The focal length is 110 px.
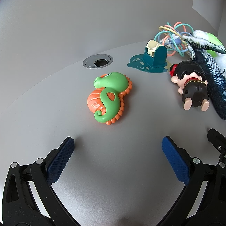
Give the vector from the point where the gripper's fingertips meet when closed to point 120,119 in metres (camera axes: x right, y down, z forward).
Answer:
(0.003, -0.024, 0.000)

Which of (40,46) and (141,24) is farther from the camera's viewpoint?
(141,24)

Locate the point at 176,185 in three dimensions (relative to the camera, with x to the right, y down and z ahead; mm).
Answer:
(68, 79, 82)

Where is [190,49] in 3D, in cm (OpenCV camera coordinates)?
(17.0, -14.0, 15.9)

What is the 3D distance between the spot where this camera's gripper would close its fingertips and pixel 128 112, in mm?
37

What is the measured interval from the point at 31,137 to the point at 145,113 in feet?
0.54

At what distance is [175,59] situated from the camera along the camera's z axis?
220 millimetres

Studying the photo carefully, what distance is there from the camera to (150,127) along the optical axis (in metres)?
0.12

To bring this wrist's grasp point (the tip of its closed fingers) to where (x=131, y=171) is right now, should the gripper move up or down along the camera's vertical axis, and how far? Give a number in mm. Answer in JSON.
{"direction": "down", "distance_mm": 27}

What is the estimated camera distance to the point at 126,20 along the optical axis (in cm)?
20.2

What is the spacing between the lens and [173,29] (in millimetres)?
166

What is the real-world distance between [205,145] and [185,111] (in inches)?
2.41

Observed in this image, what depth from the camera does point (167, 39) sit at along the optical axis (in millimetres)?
219

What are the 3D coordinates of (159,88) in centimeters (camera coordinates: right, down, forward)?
(7.5, -4.1, 16.0)

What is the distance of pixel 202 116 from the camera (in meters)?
0.13

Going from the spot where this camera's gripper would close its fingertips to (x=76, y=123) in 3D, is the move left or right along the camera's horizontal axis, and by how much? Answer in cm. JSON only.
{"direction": "left", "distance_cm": 5.3}

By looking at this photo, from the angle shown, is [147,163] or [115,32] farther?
[115,32]

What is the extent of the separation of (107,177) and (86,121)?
2.78 inches

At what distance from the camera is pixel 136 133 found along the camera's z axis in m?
0.12

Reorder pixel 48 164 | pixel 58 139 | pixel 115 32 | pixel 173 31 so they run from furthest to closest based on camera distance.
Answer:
1. pixel 115 32
2. pixel 173 31
3. pixel 58 139
4. pixel 48 164

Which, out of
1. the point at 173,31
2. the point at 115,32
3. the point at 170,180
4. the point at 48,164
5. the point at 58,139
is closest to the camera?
the point at 48,164

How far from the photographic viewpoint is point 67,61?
20.1cm

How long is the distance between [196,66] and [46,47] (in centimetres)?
26.5

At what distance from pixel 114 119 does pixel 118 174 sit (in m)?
0.06

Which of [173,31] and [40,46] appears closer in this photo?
[40,46]

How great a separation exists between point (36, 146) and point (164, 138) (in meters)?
0.16

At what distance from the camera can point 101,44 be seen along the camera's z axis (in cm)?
22.2
